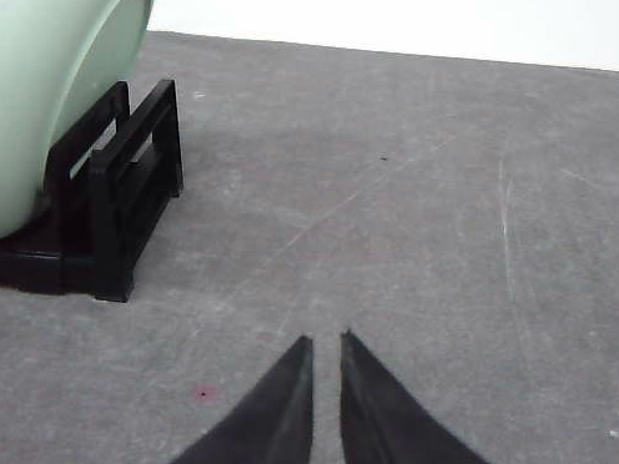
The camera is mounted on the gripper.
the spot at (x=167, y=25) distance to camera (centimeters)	69.9
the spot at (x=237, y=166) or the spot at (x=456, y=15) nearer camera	spot at (x=237, y=166)
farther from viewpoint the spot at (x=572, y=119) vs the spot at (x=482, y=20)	spot at (x=482, y=20)
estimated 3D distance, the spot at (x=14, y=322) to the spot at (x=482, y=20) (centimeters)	60.4
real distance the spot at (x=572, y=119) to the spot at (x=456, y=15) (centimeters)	20.5
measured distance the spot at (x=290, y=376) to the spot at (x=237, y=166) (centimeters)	34.0
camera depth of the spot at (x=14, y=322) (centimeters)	28.3
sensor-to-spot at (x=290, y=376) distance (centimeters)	10.4
